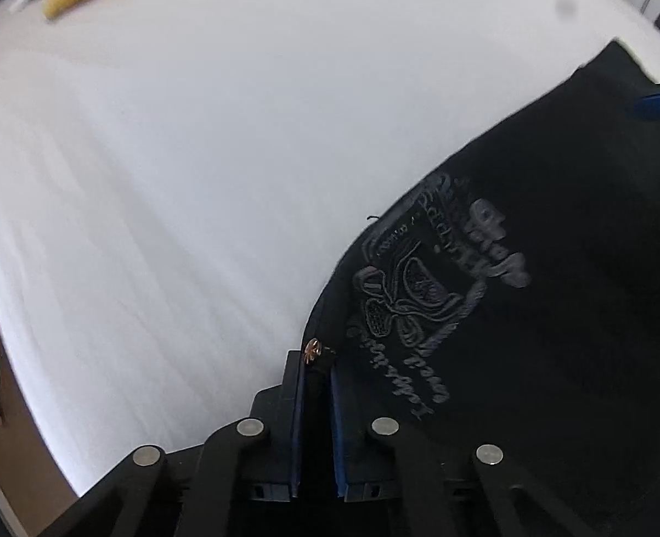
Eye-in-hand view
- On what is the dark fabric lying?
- On a white cloth
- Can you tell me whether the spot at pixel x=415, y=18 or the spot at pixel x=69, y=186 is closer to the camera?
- The spot at pixel x=69, y=186.
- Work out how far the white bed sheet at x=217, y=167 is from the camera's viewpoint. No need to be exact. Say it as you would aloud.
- Six inches.
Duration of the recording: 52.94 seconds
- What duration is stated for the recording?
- 52.94 seconds
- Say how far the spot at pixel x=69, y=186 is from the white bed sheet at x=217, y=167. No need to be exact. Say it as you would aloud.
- Four inches.
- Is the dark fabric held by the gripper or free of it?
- The dark fabric is held between the jaws of the gripper.
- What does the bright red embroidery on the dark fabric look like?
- The embroidery on the dark fabric is grey, not bright red.
